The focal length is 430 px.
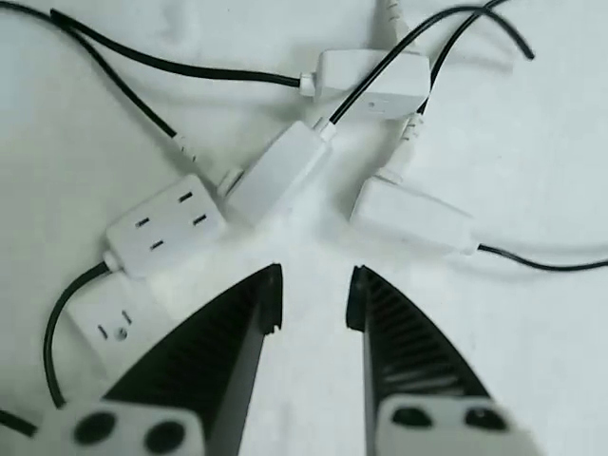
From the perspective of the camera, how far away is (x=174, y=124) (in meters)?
0.208

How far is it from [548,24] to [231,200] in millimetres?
183

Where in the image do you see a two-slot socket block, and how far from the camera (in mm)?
[163,231], 205 mm

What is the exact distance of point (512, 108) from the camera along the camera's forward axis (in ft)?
0.710

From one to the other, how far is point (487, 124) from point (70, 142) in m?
0.203

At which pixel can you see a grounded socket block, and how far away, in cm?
(112, 329), 18.7 cm

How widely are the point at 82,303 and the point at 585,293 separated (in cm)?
24.2

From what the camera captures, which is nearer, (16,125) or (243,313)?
(243,313)

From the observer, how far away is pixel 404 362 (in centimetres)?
9.1

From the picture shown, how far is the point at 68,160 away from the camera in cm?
20.6

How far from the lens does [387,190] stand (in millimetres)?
182

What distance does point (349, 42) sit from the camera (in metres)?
0.215

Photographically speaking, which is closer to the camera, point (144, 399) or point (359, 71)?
point (144, 399)

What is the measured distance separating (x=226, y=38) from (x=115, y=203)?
9.6 centimetres

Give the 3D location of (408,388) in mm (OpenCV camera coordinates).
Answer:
(21, 32, 83)

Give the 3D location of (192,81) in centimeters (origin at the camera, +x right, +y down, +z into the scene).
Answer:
(-5.2, -6.8, 21.0)

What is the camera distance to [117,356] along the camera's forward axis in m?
0.186

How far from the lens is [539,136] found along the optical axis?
0.217 metres
